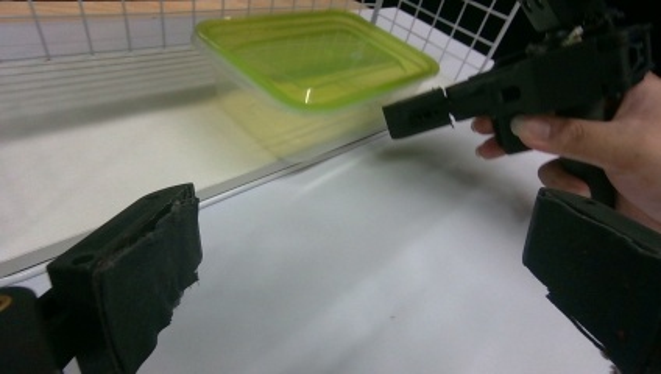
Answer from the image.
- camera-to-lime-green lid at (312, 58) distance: 10.4in
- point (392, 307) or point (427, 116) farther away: point (427, 116)
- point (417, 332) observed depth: 6.6in
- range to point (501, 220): 9.6in
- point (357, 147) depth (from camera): 10.5in
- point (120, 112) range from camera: 8.2in
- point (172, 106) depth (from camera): 8.8in
